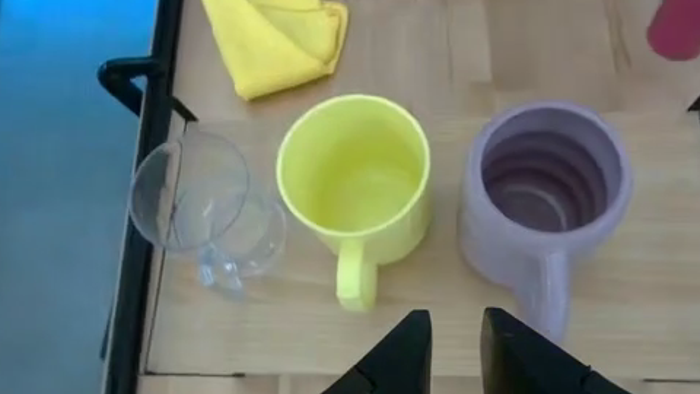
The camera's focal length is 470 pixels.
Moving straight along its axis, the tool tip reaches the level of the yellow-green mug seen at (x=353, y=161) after 0.227m.
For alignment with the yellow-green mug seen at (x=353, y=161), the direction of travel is left.
